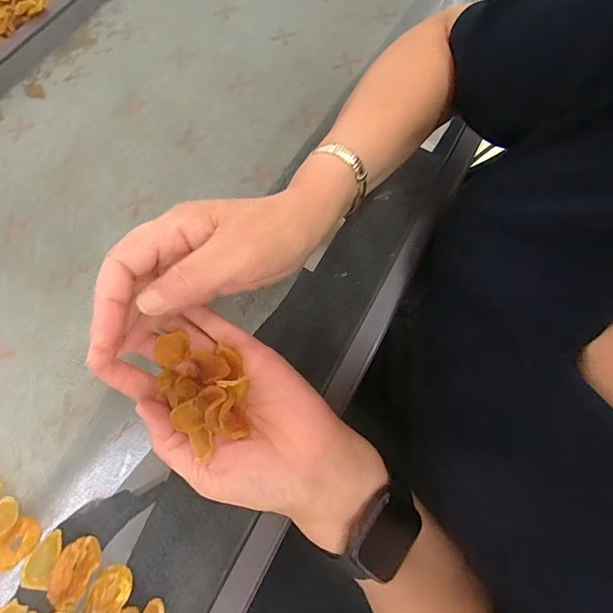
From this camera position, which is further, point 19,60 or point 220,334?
point 19,60

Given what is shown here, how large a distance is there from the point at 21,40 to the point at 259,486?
0.509 meters

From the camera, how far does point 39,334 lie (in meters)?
0.322

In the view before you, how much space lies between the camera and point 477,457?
1.126 ft

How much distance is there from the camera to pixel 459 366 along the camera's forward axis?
0.378m

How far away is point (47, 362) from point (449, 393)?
343mm

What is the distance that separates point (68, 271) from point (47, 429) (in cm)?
12.8

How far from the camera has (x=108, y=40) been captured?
1.347 feet

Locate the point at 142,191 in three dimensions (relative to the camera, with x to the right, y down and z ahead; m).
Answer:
(-0.160, -0.112, 0.358)

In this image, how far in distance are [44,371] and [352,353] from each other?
0.252 m

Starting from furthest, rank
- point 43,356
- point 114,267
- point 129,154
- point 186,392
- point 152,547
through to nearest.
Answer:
point 129,154
point 43,356
point 152,547
point 186,392
point 114,267

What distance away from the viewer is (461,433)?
35.5 centimetres

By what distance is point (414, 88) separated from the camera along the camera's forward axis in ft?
0.905

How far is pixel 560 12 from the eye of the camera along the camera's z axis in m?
0.236

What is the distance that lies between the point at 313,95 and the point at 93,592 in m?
0.451

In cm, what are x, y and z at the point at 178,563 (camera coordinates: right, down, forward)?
(-8.8, 16.9, 28.3)

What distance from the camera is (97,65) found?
0.398m

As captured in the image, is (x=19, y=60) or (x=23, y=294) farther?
(x=19, y=60)

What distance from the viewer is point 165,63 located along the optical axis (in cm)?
40.3

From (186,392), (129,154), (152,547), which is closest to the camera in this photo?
(186,392)

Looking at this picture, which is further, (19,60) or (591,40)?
(19,60)

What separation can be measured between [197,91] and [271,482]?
0.380m

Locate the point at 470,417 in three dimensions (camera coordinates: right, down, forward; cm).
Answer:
(13.6, 9.0, 36.0)
